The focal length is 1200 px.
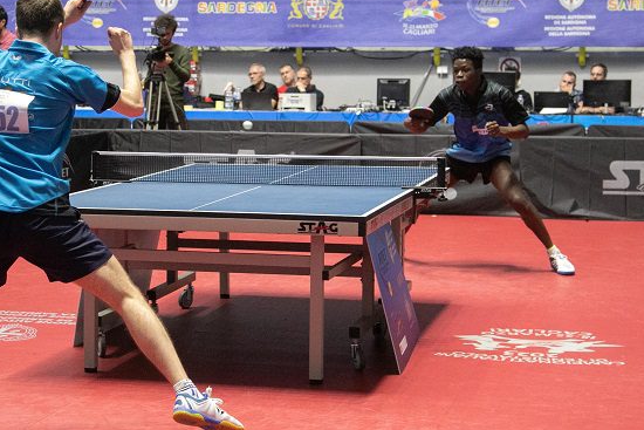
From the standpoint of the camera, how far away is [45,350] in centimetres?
734

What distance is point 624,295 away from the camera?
9309mm

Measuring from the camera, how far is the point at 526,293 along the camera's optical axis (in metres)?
9.38

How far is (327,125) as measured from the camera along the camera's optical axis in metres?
15.1

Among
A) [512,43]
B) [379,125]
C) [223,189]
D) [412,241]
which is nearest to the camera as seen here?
[223,189]

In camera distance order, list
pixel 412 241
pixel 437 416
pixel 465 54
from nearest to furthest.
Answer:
pixel 437 416
pixel 465 54
pixel 412 241

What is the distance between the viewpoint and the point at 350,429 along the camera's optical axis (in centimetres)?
577

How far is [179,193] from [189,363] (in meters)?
1.10

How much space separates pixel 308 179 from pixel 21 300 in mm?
2373

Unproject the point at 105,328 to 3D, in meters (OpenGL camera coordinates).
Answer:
(-1.28, -0.67, -7.06)

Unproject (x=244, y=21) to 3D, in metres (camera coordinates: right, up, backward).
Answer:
(-1.20, 2.97, -18.29)

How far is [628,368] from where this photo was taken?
7.04m

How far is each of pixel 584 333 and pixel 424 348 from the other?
1.19 m

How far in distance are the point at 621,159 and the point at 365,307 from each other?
7126 millimetres

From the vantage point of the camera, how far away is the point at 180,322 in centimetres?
821

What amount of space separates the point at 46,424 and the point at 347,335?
2586mm

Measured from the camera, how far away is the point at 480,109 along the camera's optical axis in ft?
32.8

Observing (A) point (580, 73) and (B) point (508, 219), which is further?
(A) point (580, 73)

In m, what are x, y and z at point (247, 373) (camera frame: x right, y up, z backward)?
(-0.43, -0.90, -6.83)

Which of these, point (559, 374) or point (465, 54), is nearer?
point (559, 374)

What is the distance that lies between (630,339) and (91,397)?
3538mm

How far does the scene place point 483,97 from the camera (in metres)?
9.99
